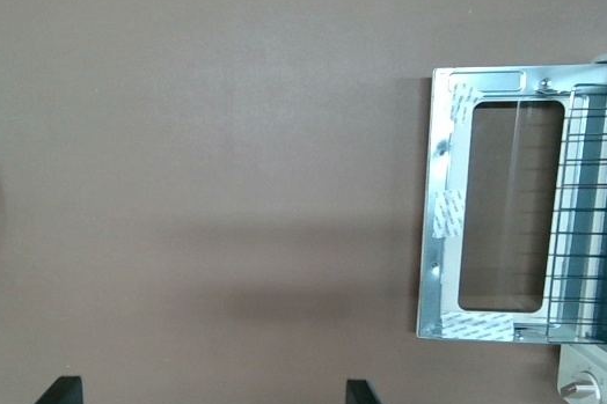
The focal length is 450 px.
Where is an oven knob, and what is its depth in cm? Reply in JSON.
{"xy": [584, 388], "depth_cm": 43.9}
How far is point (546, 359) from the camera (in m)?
0.528
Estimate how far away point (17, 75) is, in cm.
52.1
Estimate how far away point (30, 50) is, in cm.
51.5
